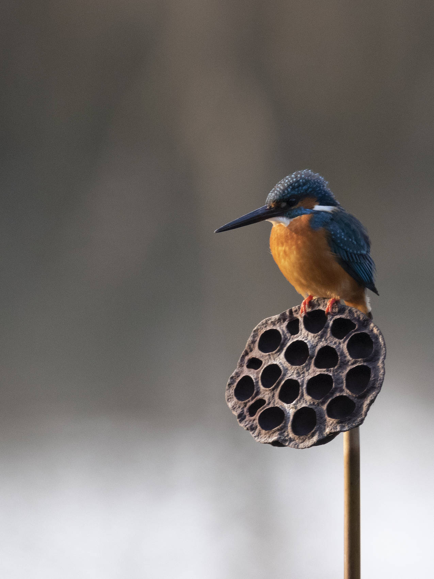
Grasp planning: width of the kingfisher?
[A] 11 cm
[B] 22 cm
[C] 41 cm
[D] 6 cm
D
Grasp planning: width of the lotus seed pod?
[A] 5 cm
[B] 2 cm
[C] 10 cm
C
